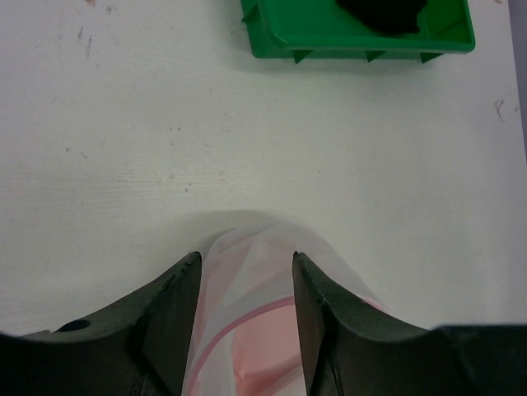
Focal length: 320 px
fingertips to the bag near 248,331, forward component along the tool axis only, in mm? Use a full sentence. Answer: The bag near 248,331 lies ahead of the gripper tips, along the gripper axis, by 27mm.
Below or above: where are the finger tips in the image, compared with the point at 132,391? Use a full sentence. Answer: The finger tips appear above the point at 132,391 in the image.
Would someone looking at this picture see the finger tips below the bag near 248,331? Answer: No.
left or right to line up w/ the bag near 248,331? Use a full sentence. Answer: The lateral correction needed for the bag near 248,331 is to the left.
